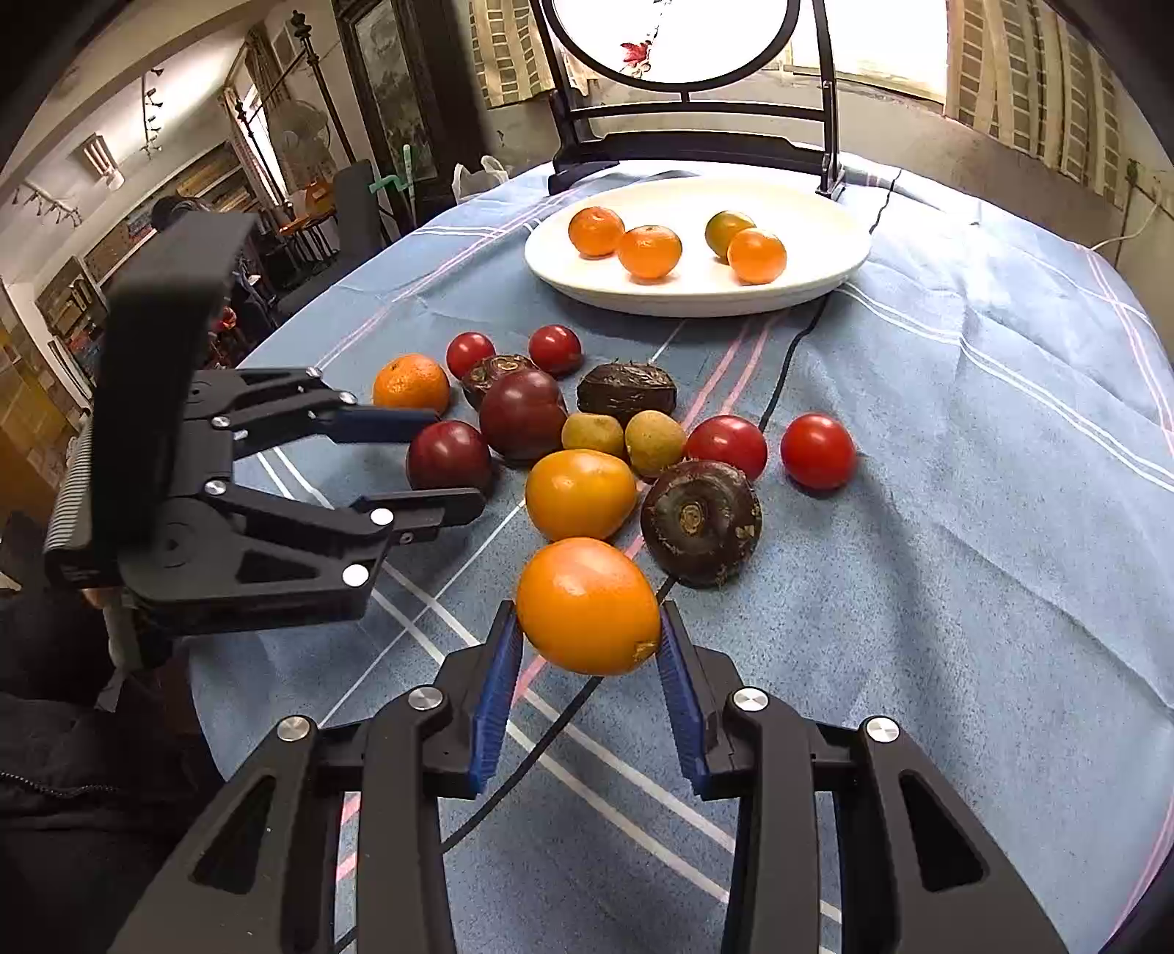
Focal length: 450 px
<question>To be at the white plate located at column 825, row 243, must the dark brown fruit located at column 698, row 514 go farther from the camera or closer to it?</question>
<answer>farther</answer>
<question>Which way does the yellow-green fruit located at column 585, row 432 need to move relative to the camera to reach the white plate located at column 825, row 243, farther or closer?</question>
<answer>farther</answer>
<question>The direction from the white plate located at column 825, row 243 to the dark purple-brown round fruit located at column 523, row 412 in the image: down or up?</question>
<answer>down</answer>
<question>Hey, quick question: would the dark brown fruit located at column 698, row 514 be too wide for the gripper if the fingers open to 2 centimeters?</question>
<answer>Yep</answer>
